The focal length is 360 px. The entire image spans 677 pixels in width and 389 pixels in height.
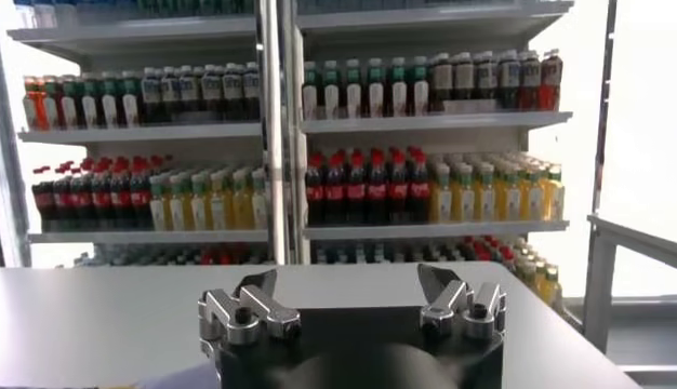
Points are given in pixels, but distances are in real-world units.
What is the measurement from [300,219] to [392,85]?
1.760 feet

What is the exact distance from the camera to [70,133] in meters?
1.24

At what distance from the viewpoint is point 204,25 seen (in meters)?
1.18

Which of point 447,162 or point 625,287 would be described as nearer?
point 447,162

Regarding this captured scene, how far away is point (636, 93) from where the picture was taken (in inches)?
61.85

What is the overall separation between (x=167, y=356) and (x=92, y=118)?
3.790 feet

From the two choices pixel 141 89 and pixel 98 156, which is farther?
pixel 98 156

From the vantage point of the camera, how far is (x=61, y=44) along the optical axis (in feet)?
4.33

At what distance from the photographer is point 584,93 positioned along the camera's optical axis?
5.009 ft

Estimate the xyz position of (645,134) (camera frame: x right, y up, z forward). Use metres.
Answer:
(1.384, 0.270, 1.601)

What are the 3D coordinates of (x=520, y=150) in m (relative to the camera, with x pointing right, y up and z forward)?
(0.764, 0.183, 1.495)

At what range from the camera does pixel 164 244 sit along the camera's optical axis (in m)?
1.51

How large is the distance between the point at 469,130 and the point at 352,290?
114.2cm

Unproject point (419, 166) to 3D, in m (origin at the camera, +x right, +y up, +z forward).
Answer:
(0.264, 0.090, 1.176)

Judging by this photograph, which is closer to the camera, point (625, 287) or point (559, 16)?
point (559, 16)

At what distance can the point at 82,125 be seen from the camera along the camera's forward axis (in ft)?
4.17

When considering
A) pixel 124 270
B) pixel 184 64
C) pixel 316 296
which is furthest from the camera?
pixel 184 64

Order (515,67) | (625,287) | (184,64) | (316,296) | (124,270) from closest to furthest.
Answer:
(316,296), (124,270), (515,67), (184,64), (625,287)

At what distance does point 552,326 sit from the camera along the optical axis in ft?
1.48

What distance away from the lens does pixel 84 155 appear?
5.312 ft

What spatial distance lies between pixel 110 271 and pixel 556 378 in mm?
732

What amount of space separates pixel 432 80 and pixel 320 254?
0.74 meters

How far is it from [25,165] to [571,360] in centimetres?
251.1
